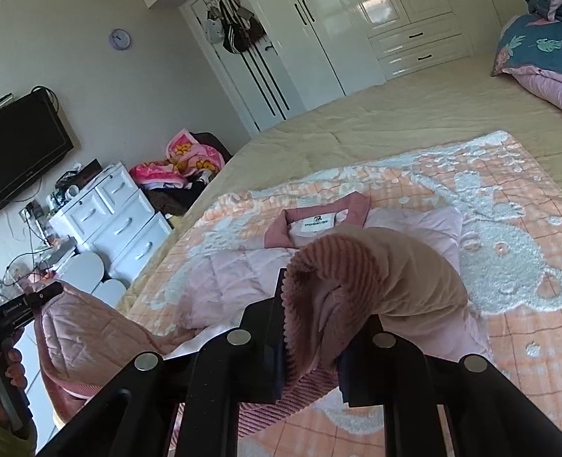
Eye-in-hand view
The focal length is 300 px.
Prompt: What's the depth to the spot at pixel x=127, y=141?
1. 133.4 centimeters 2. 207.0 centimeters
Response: 2

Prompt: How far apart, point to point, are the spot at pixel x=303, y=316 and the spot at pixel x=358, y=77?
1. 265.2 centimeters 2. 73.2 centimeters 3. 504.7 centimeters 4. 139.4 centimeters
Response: 1

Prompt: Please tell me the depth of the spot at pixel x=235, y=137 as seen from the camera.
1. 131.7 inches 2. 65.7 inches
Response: 1

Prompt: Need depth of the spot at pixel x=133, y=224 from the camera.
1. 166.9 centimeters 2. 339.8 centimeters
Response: 1

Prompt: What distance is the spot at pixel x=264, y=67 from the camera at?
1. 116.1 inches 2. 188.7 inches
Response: 1

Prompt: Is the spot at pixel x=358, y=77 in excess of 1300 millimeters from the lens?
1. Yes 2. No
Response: 1

